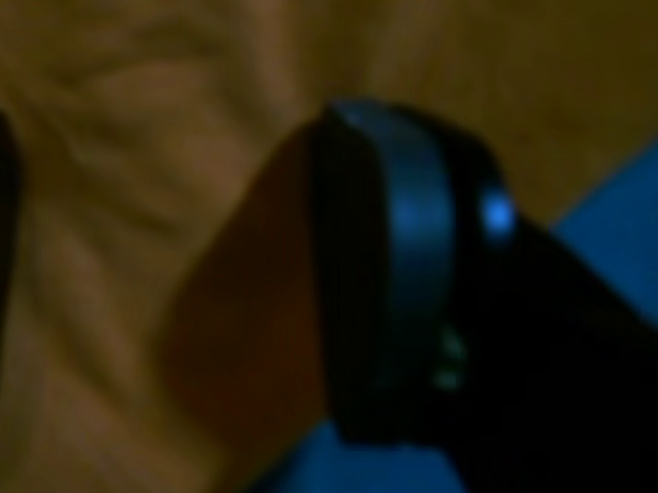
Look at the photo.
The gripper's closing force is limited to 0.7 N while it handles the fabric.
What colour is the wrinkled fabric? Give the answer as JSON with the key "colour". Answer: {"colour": "orange-brown"}
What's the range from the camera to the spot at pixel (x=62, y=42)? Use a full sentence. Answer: Seen from the camera, the spot at pixel (x=62, y=42) lies at a depth of 0.106 metres.
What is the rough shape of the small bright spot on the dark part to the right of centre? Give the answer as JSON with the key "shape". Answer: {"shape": "oval"}
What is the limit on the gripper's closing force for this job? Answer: The closing force is limited to 0.7 N.
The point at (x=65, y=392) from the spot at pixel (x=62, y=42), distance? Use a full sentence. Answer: A string stretched from the point at (x=65, y=392) to the spot at pixel (x=62, y=42) would measure 0.052 metres.
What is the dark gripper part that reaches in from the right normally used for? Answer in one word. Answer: Grasping
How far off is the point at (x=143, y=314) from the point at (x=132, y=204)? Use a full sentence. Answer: A string stretched from the point at (x=132, y=204) to the point at (x=143, y=314) would measure 0.017 metres.
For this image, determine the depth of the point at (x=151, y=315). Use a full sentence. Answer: The picture puts the point at (x=151, y=315) at a depth of 0.114 metres.
